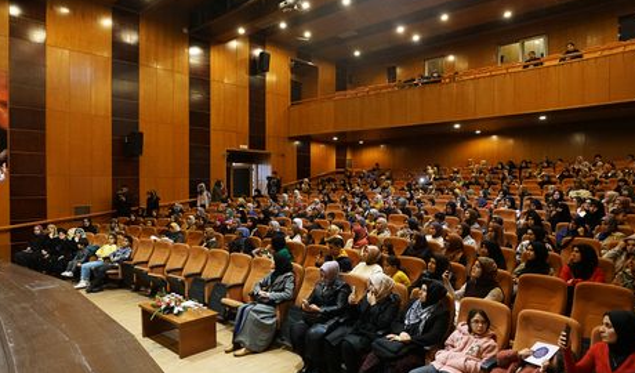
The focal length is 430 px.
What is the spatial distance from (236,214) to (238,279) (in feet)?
14.3

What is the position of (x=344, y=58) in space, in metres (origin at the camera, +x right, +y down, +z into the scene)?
(1.05, -5.09, 17.32)

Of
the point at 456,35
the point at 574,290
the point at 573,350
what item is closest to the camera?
the point at 573,350

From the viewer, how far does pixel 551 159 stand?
1307cm

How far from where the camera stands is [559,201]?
679 cm

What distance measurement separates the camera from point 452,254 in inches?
179

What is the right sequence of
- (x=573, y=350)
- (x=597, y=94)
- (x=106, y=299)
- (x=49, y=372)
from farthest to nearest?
(x=597, y=94) > (x=106, y=299) > (x=573, y=350) > (x=49, y=372)

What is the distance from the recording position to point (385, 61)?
660 inches

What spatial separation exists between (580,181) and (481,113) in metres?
3.71

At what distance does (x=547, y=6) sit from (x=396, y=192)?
270 inches

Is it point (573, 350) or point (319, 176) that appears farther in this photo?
point (319, 176)

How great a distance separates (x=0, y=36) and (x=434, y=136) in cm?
1275

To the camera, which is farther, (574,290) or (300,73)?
(300,73)

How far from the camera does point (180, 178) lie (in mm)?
12384

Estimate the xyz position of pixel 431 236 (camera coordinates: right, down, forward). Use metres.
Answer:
(1.50, 0.67, 5.73)

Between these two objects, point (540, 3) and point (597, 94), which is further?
point (540, 3)

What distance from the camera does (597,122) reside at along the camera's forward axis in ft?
40.7

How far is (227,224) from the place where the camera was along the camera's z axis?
8265 mm

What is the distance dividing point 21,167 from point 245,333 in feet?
26.6

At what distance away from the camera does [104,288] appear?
6.83 m

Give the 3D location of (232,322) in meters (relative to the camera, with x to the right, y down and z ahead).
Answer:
(-1.02, 1.63, 5.09)

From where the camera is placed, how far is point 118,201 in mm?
10716

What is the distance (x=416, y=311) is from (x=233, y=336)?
196 centimetres
